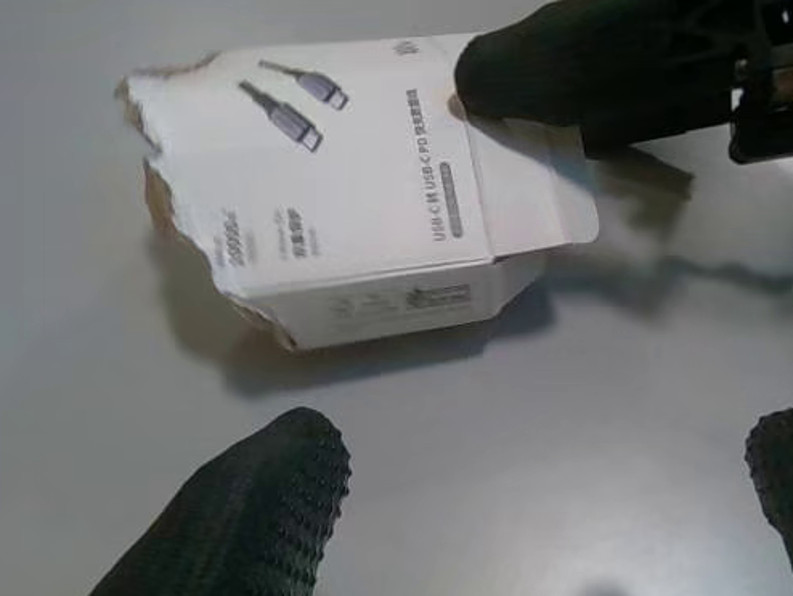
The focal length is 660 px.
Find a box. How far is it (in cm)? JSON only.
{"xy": [352, 211], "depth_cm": 16.0}
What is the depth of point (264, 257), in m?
0.153
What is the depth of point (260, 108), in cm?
16.6
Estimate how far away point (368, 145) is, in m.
0.167
